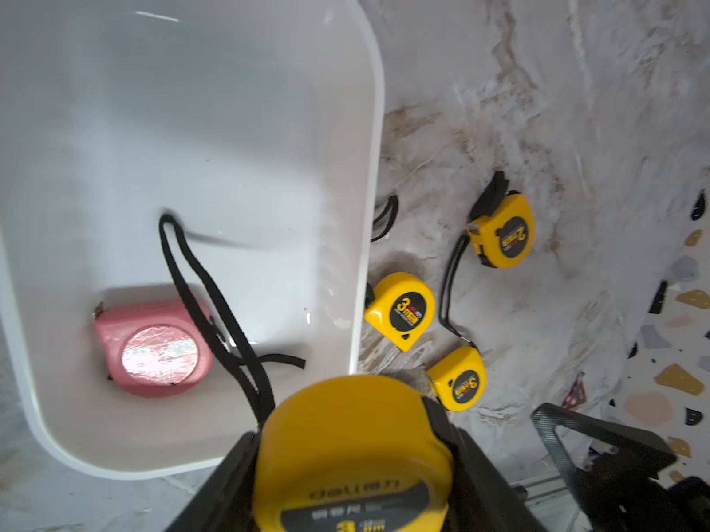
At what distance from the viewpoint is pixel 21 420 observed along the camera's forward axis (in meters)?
0.19

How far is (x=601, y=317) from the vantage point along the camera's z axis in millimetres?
409

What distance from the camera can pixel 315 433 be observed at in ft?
0.23

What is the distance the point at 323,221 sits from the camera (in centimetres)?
22.5

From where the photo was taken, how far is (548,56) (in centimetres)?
26.8

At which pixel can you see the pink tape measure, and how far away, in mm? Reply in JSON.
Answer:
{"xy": [155, 350], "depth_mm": 185}

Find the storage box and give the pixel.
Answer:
[364,138]

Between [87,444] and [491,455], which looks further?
[491,455]

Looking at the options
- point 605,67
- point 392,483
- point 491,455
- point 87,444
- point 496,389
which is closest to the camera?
point 392,483

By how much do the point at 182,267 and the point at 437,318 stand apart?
22.6 cm

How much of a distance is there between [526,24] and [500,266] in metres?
0.19

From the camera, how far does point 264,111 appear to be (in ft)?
0.64

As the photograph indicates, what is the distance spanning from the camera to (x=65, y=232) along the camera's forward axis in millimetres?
165

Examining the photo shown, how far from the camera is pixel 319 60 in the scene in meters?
0.20

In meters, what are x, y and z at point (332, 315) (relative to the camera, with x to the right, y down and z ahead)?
(-0.017, 0.034, 0.215)

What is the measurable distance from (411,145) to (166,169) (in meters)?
0.17

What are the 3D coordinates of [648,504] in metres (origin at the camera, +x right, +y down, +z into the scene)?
(0.183, 0.139, 0.180)

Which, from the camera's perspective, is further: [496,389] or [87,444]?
[496,389]

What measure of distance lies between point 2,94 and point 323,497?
0.742 feet

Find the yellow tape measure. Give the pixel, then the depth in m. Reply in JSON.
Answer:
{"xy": [349, 428], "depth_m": 0.072}
